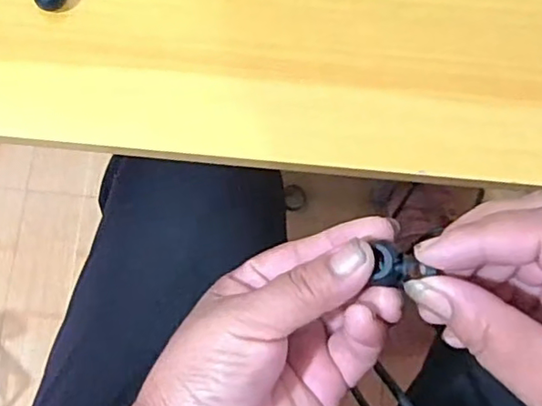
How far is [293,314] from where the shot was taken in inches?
8.93

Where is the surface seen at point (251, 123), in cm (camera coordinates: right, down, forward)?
(-1.3, -4.4, 31.0)

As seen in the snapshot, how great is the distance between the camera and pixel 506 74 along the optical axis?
13.50 inches

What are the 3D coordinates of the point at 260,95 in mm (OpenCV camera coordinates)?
(-8, -59, 313)

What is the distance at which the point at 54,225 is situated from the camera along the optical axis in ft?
2.459

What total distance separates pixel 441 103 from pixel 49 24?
0.221 metres

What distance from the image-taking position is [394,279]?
232 millimetres

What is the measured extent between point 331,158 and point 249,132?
45mm

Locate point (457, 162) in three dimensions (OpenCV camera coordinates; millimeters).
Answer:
(94, -23, 324)

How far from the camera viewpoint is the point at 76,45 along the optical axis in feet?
1.006

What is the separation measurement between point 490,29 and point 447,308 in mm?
195

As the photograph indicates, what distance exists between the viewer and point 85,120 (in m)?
0.297

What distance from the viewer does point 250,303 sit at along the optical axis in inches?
8.99

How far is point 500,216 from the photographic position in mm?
211

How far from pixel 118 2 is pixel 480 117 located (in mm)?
211

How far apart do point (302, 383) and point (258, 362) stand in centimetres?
3.9

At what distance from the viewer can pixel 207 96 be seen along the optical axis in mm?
312
